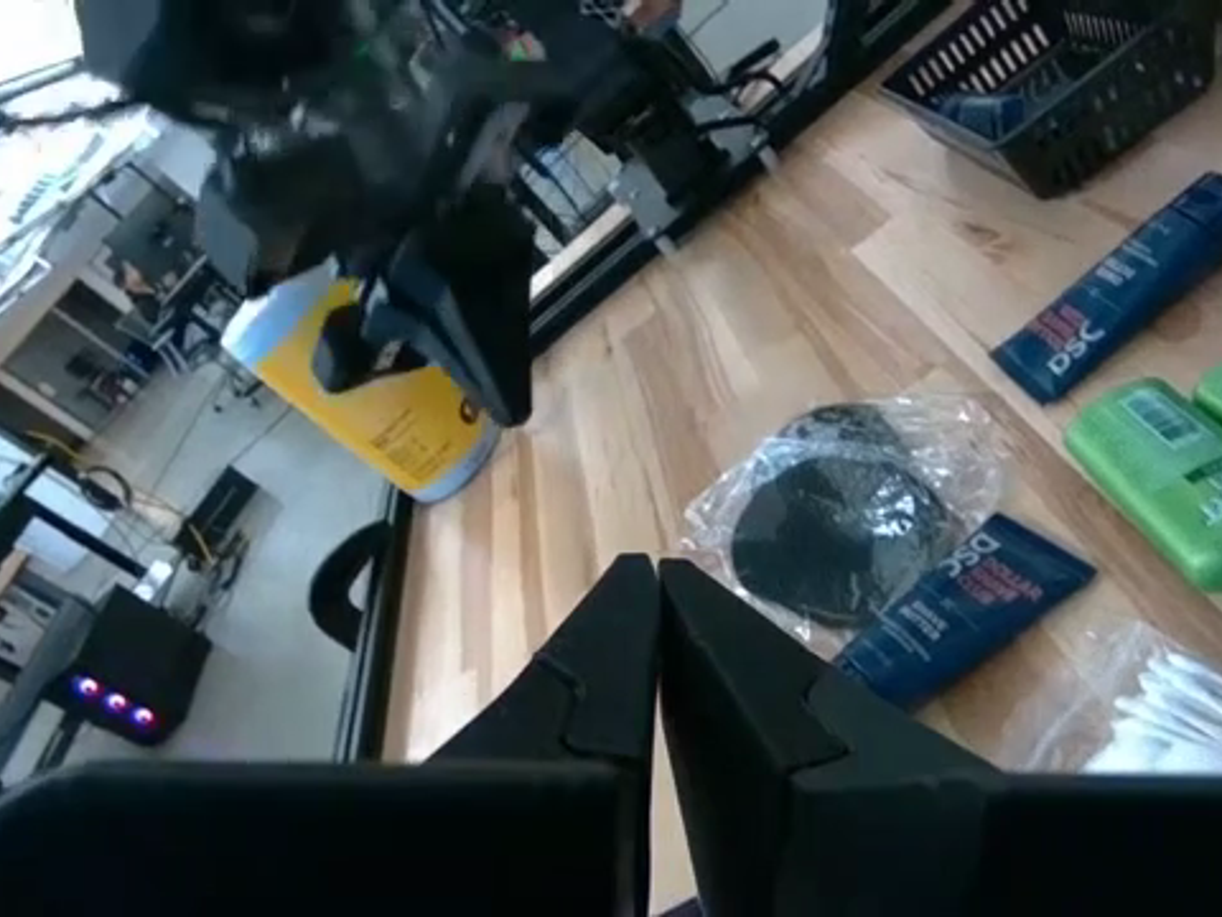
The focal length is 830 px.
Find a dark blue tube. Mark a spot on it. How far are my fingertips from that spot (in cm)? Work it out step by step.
Where the fingertips would meet: pixel (655, 611), depth ≈ 11.0 cm
Dark blue tube: pixel (1210, 220), depth ≈ 31.2 cm
Ahead = object depth − fingertip depth = 31.2 − 11.0 = 20.2 cm
Right of the fingertips ≈ 23.2 cm
Down from the fingertips ≈ -11.3 cm
Straight-line distance = √(ahead² + right² + down²) = √(20.2² + 23.2² + (-11.3)²) = 32.8 cm
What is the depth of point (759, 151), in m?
0.673
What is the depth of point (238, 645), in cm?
356.5
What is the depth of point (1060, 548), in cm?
29.4
